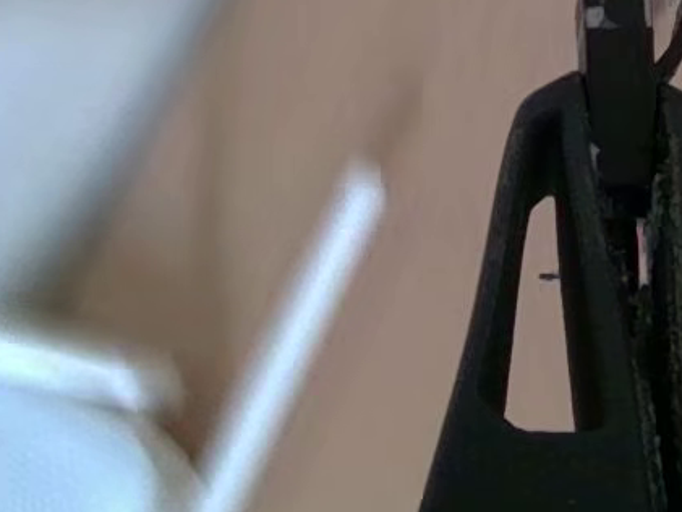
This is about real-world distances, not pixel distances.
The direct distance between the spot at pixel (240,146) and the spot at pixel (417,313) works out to 111 millimetres.
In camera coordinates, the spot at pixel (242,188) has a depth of 449 millimetres.
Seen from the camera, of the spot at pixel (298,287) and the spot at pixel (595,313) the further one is the spot at pixel (298,287).
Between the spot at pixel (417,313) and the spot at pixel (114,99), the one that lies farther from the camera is the spot at pixel (114,99).
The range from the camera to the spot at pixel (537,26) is 397 millimetres.
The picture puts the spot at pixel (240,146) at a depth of 453 millimetres.
